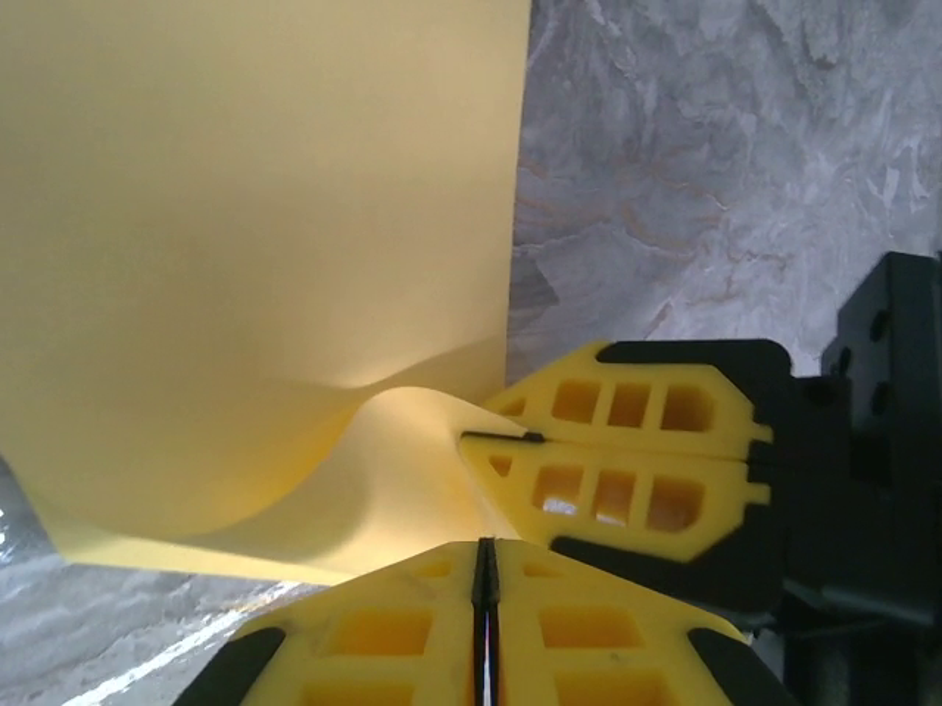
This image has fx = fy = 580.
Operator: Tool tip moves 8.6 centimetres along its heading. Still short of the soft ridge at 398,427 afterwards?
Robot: Nope.
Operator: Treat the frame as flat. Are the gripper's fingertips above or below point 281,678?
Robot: Above.
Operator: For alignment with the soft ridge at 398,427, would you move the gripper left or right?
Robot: Left.
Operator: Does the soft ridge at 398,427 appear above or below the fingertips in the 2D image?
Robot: Above.
